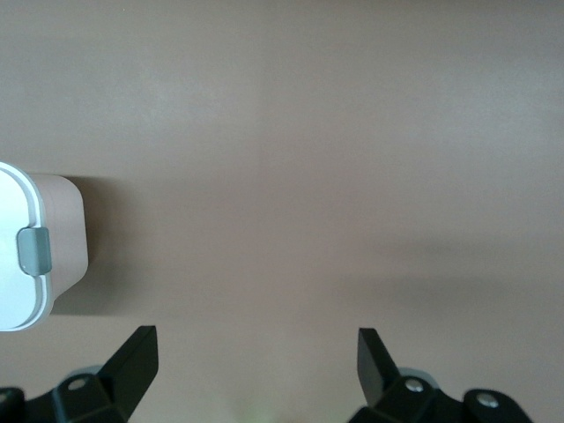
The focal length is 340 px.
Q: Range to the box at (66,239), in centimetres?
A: About 51.4 centimetres from the camera.
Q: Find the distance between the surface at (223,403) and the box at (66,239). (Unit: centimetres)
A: Straight line: 41.8 centimetres.
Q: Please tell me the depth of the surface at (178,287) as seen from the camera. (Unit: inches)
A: That's 24.4 inches.
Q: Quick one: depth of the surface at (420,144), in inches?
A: Maybe 22.2 inches.
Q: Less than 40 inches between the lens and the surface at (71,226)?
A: yes
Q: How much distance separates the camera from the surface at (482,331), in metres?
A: About 0.617 metres.
